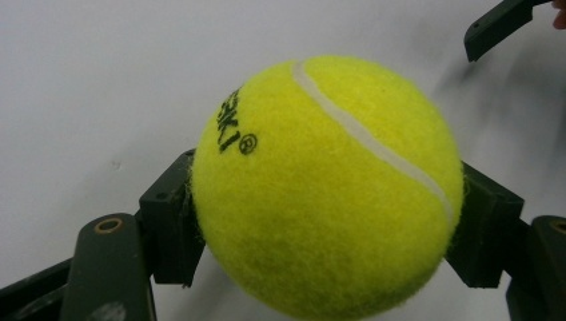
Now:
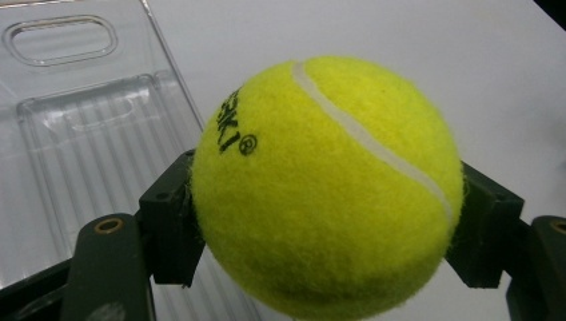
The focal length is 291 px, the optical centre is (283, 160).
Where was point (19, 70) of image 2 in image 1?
out of view
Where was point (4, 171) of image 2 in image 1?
out of view
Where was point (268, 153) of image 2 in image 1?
moved
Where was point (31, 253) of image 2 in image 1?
out of view
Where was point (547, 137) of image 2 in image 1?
[410, 49]
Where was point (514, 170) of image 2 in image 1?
hidden
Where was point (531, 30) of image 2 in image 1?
out of view
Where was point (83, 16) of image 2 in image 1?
out of view
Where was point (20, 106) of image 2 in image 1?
out of view
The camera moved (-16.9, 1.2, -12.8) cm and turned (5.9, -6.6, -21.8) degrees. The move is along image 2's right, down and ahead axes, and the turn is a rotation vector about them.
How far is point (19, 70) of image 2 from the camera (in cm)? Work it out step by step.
Match in image 1: out of view, so can't triangulate
Estimated depth ≈ 21.2 cm
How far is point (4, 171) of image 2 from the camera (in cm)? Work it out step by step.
Match in image 1: out of view, so can't triangulate
Estimated depth ≈ 18.5 cm
